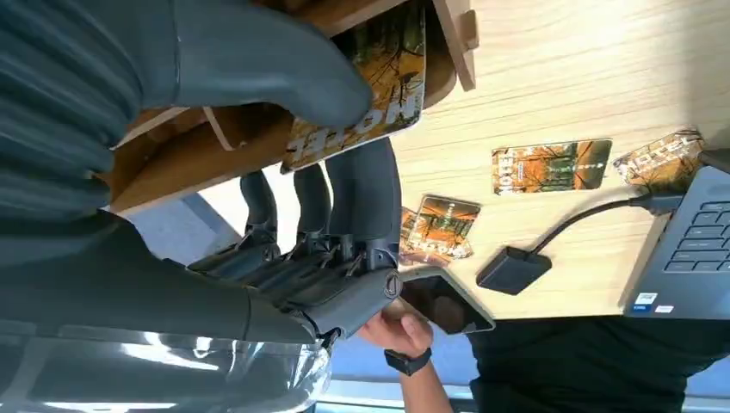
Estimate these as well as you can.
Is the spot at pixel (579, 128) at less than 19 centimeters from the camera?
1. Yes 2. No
2
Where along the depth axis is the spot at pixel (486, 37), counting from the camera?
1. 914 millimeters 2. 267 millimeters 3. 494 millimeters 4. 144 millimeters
2
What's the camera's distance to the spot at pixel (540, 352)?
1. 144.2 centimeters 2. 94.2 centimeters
2
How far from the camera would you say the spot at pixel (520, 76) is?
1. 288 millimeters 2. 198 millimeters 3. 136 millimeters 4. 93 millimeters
1
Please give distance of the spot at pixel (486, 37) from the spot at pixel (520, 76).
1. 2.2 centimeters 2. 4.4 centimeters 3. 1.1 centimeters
2
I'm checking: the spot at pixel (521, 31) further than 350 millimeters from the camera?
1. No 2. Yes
1
